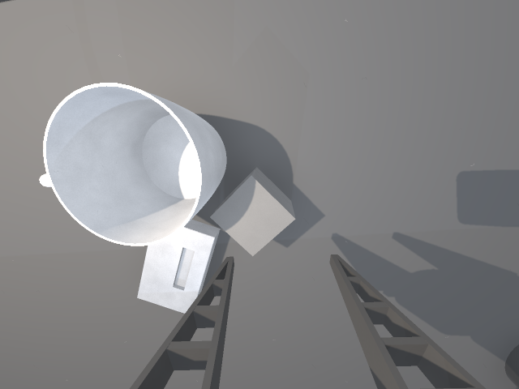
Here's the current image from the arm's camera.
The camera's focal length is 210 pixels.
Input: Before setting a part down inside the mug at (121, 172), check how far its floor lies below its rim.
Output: 8.7 centimetres
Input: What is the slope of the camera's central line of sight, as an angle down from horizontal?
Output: 74 degrees
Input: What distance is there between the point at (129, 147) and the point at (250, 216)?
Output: 13.0 centimetres
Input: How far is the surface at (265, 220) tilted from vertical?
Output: 90 degrees
